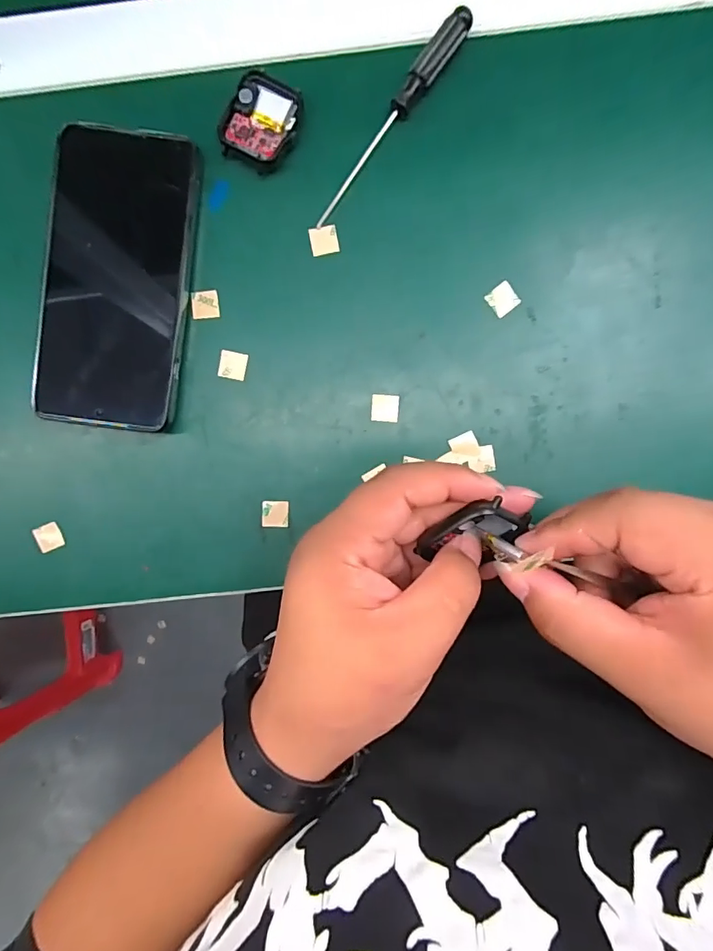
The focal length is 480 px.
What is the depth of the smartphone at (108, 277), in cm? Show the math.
Edges: (133, 131), (102, 426)
Physical size across the line of sight ≈ 16.6 cm
Apparent size = √((133 − 102)² + (426 − 131)²) = 297 px
Distance = focal length × physical size / apparent size = 480 × 16.6 / 297 = 26.8 cm
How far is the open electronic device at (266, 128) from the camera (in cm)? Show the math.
Edges: (280, 82), (241, 161)
Physical size across the line of sight ≈ 4.8 cm
Apparent size = √((280 − 241)² + (161 − 82)²) = 88 px
Distance = focal length × physical size / apparent size = 480 × 4.8 / 88 = 26.2 cm
